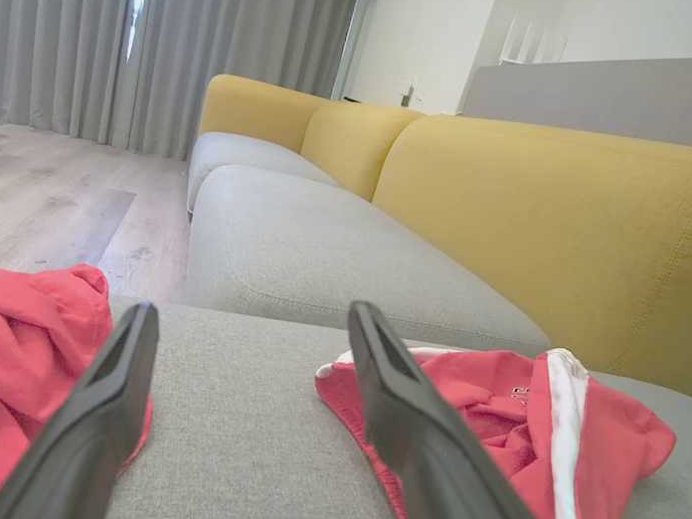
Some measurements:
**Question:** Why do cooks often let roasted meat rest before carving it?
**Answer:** Resting helps the meat keep more of its juices when it is cut.

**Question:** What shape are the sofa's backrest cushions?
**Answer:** They are broad, padded panels with rounded corners.

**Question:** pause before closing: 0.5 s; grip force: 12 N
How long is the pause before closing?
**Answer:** The pause before closing is 0.5 s.

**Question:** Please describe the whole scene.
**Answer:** A long sofa with grey seats and a yellow backrest stretches away from the camera towards grey curtains. Pieces of red fabric lie in the foreground near two dark gripper fingers. A pale wood floor is visible on the left.

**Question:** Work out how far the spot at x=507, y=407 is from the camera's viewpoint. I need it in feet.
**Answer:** About 1.2 ft.

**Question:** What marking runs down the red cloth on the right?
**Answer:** A white stripe runs down it.

